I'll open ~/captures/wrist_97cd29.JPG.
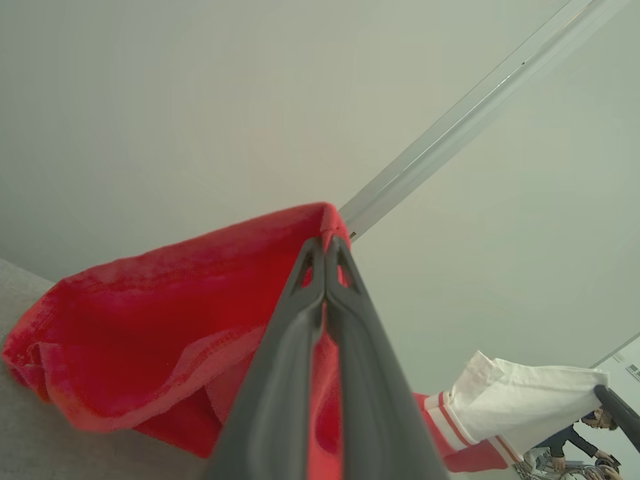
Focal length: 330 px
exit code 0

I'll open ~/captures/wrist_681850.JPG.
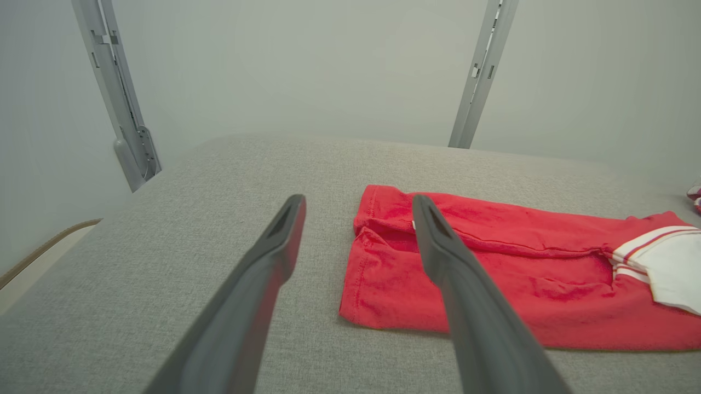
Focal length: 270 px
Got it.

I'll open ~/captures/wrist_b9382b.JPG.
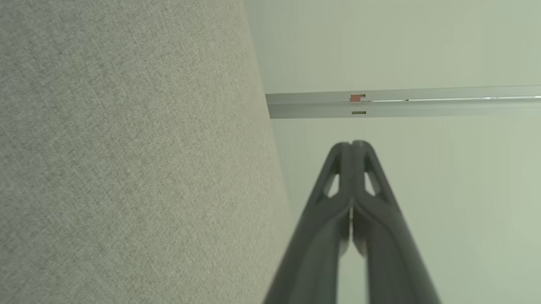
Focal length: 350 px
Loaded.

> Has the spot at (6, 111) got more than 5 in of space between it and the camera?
Yes.
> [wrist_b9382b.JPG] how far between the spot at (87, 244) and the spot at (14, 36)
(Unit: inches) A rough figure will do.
4 in.
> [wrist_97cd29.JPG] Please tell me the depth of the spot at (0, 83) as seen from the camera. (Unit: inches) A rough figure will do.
14 in.
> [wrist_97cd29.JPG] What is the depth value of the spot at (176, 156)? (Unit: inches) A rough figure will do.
18 in.
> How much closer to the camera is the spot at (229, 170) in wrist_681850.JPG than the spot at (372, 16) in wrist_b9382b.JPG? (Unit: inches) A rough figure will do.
9 in.
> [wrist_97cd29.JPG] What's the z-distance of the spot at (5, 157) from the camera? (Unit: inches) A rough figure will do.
16 in.
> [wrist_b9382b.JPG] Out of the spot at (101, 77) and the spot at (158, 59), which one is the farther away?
The spot at (158, 59).
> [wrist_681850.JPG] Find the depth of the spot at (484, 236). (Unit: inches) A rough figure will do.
11 in.
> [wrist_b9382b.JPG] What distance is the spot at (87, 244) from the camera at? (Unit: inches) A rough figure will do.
8 in.
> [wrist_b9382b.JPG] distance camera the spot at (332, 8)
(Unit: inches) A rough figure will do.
25 in.
